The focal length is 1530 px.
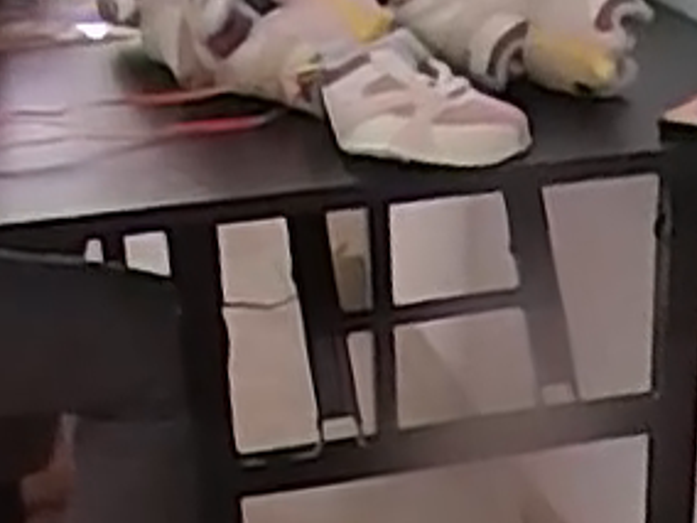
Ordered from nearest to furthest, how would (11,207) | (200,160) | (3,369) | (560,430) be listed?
1. (11,207)
2. (200,160)
3. (560,430)
4. (3,369)

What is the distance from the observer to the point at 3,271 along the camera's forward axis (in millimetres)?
1422

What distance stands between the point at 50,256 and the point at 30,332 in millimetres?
88

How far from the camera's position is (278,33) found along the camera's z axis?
3.366 feet

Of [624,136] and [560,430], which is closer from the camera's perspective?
[624,136]

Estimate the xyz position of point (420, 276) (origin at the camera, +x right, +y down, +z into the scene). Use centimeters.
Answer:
(5.2, 1.1, 110.1)

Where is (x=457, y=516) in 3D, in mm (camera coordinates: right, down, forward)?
(133, 312, 1857)

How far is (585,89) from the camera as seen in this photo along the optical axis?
1.055 meters

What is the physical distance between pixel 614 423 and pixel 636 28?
304 millimetres

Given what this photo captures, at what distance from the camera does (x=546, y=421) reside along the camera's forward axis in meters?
1.199

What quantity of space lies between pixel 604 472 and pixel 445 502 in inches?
8.66

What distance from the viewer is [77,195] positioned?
35.62 inches

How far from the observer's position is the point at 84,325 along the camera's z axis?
1.402 m

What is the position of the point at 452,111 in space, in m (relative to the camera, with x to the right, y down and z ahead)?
(0.064, -0.091, 0.937)

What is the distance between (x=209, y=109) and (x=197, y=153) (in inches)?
2.54

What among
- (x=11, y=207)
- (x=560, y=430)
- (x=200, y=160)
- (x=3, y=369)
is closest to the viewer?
(x=11, y=207)

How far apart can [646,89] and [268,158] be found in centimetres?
27.4

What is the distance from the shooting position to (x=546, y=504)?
1.784 metres

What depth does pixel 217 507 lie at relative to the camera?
123.3 cm

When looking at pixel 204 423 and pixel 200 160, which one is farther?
pixel 204 423

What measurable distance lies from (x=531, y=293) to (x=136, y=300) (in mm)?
430

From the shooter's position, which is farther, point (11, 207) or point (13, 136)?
point (13, 136)

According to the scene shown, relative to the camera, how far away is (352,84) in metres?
0.965
